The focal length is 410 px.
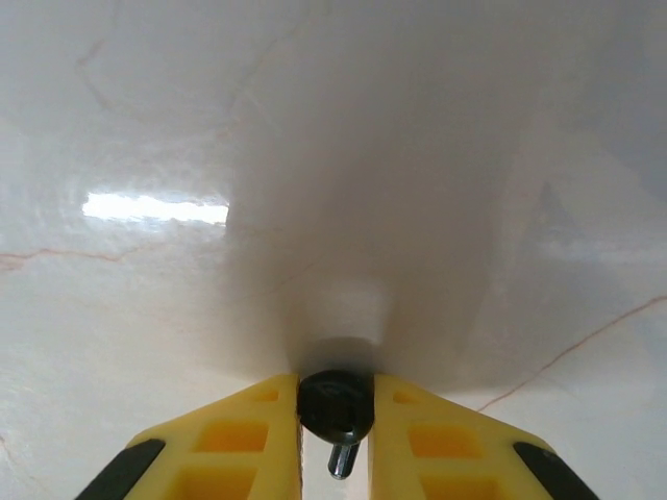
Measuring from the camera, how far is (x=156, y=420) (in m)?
0.11

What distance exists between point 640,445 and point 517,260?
7.4 centimetres

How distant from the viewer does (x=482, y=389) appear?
0.307 ft

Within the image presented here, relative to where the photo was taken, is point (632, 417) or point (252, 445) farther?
point (632, 417)

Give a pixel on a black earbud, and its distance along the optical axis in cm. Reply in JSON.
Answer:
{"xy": [336, 404], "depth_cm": 8.5}

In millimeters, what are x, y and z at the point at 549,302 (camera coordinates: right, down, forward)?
(42, 10, 77)

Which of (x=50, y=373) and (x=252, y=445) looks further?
(x=50, y=373)

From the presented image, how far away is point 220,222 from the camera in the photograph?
2.75 inches

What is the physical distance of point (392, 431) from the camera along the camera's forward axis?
6.7cm

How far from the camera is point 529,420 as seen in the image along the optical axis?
10.0cm

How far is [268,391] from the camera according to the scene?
3.22 inches

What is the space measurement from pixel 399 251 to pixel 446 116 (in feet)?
0.08

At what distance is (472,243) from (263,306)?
0.136ft

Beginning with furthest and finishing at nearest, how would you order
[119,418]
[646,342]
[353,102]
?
[119,418] → [646,342] → [353,102]

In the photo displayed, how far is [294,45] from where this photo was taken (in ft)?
0.17

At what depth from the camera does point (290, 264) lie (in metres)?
0.07

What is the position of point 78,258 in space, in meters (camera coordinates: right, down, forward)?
(-0.048, 0.002, 0.077)

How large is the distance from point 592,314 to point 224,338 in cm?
7.4
